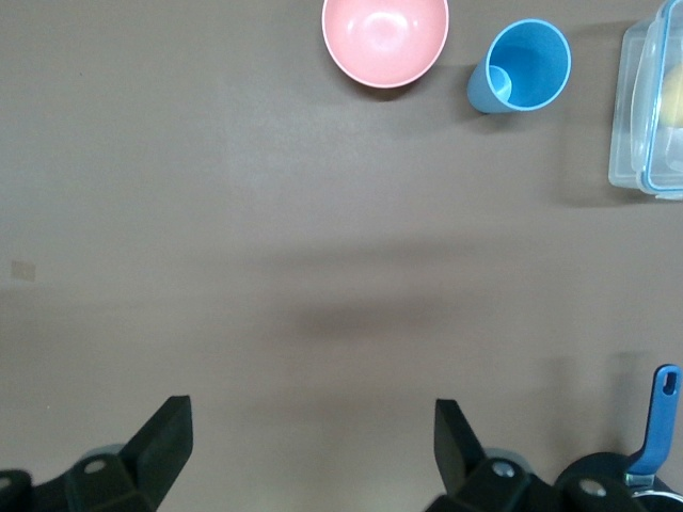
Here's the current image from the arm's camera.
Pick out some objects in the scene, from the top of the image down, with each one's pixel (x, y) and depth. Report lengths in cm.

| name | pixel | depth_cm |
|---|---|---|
| pink bowl | [382, 44] | 47.3 |
| blue cup | [526, 66] | 45.6 |
| clear plastic container | [647, 136] | 44.5 |

